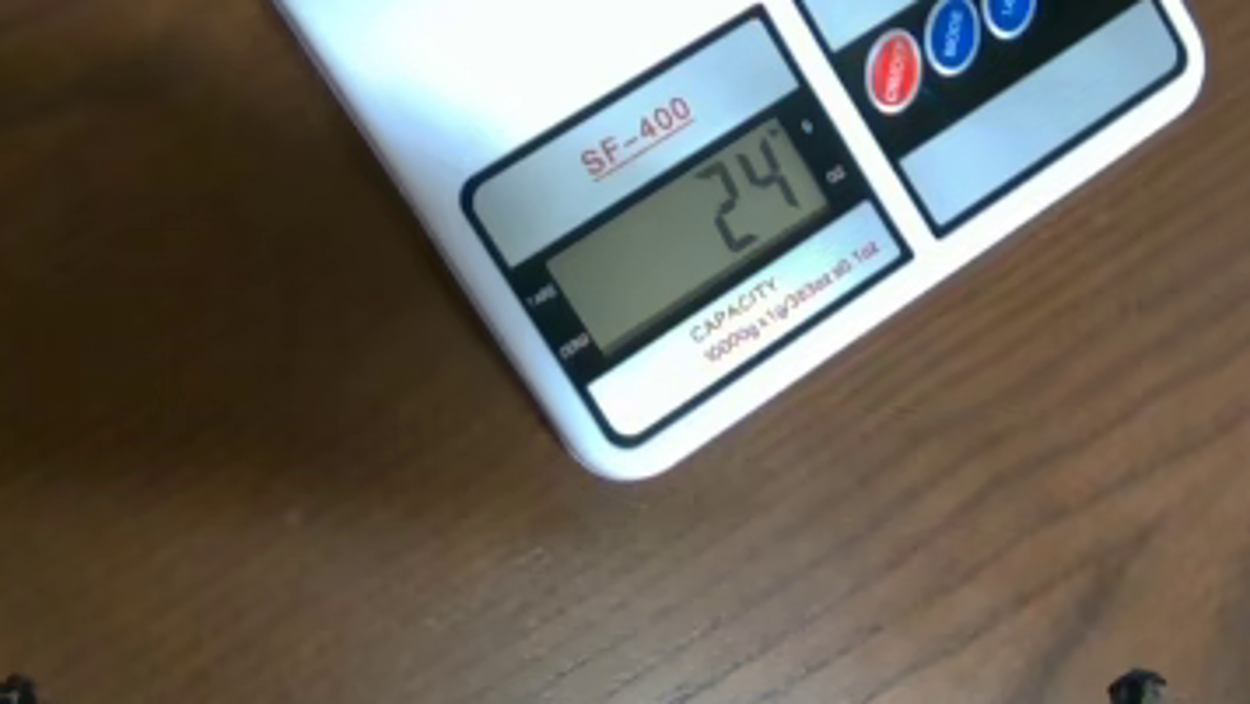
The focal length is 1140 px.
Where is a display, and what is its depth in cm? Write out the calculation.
Pixel: (702, 225)
Edge pixels: (571, 307), (804, 165)
Size in the image = sqrt((804 - 571)**2 + (307 - 165)**2) = 273 px
Actual size ~ 5.1 cm
Depth = focal length * actual size / size in the image = 1140 * 5.1 / 273 = 21.3 cm
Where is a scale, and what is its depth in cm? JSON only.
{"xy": [733, 85], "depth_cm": 20.7}
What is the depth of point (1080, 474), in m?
0.227
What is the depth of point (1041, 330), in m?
0.230
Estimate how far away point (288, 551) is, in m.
0.206
